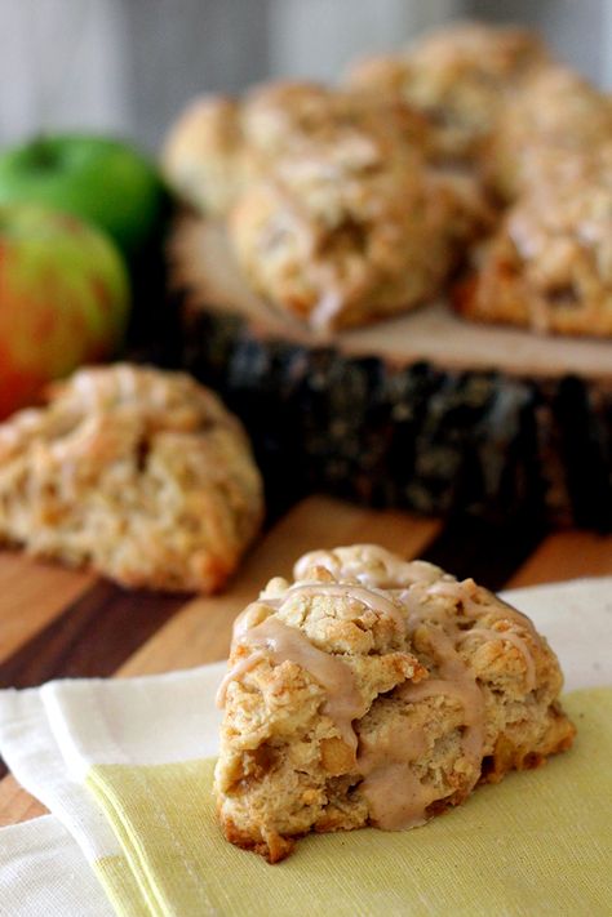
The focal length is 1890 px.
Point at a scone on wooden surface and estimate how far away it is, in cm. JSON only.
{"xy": [376, 698], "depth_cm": 47.1}
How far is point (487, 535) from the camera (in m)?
0.65
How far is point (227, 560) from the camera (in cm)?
61.5
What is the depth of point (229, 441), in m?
0.65
